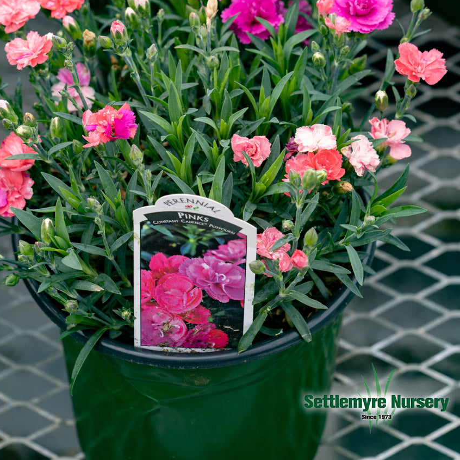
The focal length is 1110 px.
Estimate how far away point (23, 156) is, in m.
0.62
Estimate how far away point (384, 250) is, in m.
0.87
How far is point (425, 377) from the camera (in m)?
0.77
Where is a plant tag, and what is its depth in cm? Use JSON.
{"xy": [192, 275], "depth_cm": 58.1}
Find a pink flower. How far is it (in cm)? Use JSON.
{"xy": [362, 5], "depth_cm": 62.3}
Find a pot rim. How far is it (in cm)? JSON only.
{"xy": [199, 356], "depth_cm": 58.9}
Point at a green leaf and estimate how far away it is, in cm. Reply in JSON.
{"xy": [85, 355], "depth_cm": 59.4}
